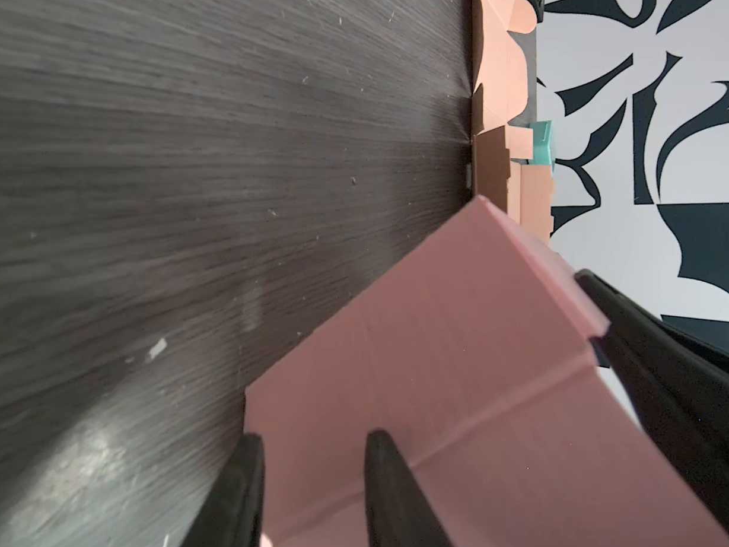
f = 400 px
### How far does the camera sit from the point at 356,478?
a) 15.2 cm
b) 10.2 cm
b

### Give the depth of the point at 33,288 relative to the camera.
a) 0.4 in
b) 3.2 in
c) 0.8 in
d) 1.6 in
b

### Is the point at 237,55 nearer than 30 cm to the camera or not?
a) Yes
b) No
a

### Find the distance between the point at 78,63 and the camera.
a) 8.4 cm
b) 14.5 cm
a

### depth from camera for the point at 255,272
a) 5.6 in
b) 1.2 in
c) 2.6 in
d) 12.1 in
a

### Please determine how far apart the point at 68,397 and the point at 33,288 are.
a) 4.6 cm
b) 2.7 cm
b

